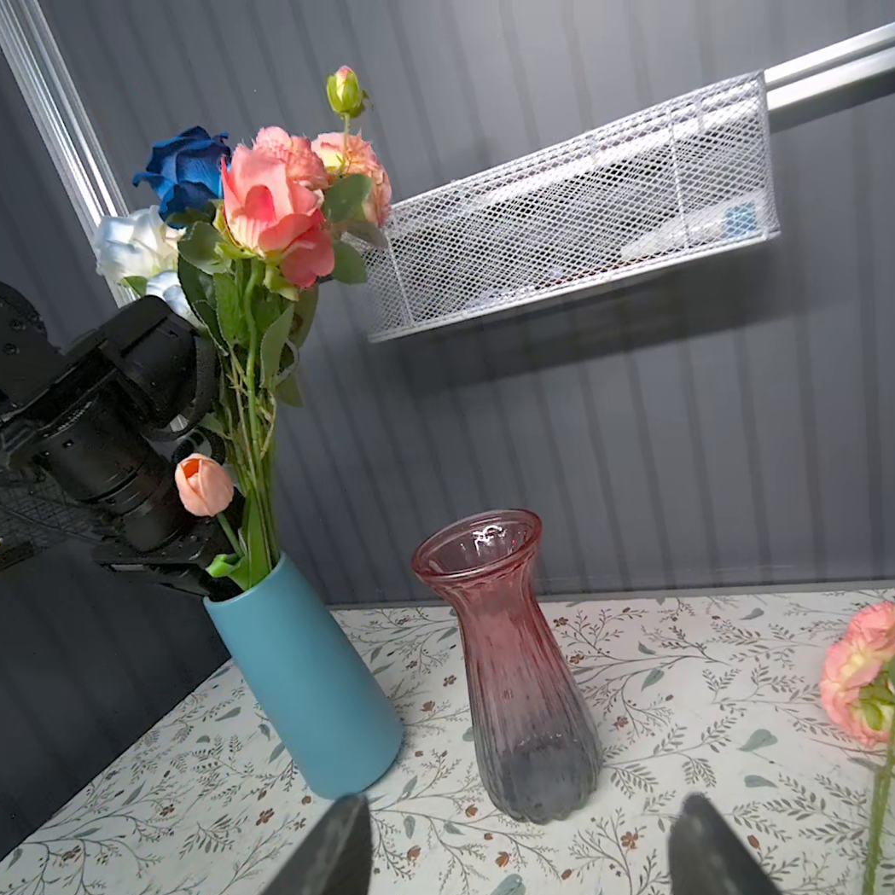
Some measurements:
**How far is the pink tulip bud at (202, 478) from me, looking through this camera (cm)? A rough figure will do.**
approx. 42 centimeters

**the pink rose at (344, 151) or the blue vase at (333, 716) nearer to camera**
the pink rose

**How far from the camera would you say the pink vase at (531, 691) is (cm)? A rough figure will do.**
approx. 42 centimeters

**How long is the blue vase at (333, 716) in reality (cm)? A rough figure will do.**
approx. 21 centimeters

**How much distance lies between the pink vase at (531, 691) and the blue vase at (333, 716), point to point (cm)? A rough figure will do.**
approx. 20 centimeters

